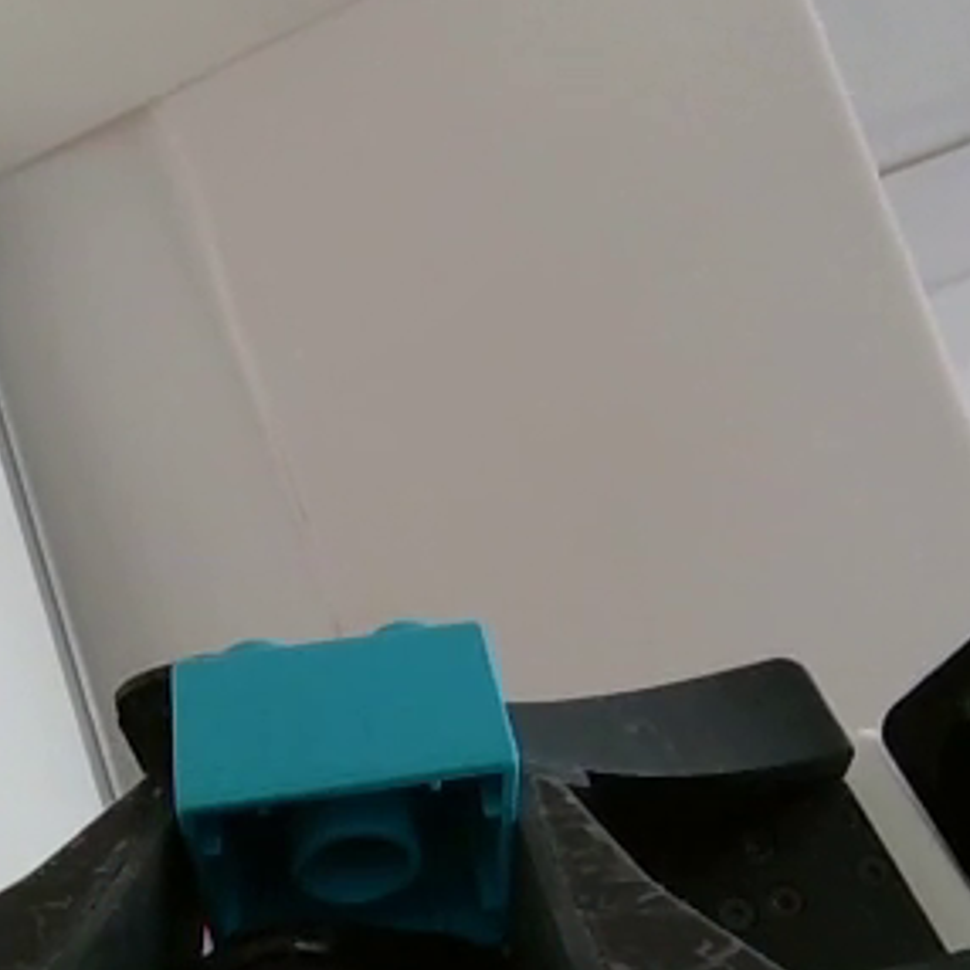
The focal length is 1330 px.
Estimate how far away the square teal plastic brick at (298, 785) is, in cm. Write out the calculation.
Real size ≈ 3.3 cm
Endpoints: (174, 785), (517, 785)
Apparent size = 517 - 174 = 343 px
Distance = focal length · real size / apparent size = 1330 · 3.3 / 343 = 12.8 cm
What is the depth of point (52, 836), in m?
0.726
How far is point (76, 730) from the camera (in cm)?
79.3
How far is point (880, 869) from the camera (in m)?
0.210
